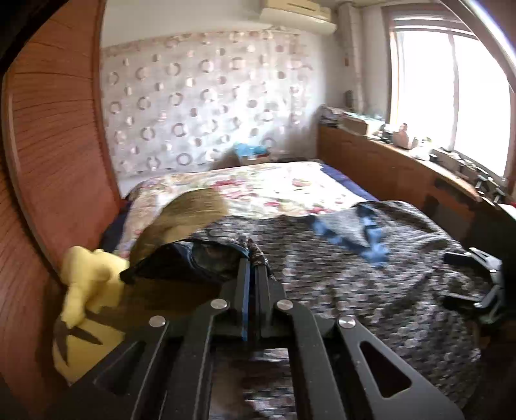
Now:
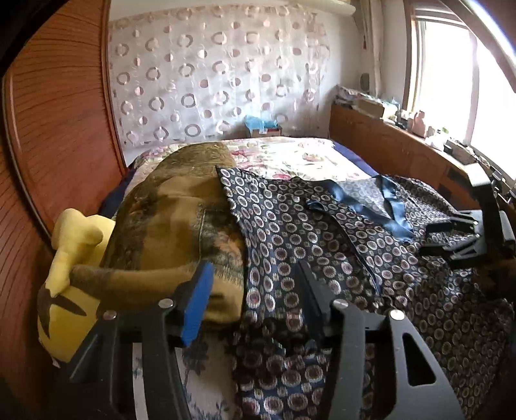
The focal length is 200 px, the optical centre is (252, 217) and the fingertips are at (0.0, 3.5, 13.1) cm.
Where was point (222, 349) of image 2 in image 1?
[226, 363]
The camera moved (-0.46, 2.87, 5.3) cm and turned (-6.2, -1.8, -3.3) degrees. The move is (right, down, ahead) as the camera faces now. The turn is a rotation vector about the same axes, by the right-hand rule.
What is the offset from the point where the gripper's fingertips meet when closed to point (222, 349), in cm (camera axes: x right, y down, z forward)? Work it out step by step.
In image 1: (226, 363)
Lens distortion: too large to triangulate
Depth ≈ 14.1 cm
Right of the camera ≈ -2.6 cm
Down from the camera ≈ 11.1 cm
From the fingertips = (right, down, depth) − fingertips = (-2.6, 11.1, 14.1) − (0.0, 3.5, 13.1) = (-2.6, 7.6, 1.0) cm
Between the fingers? no
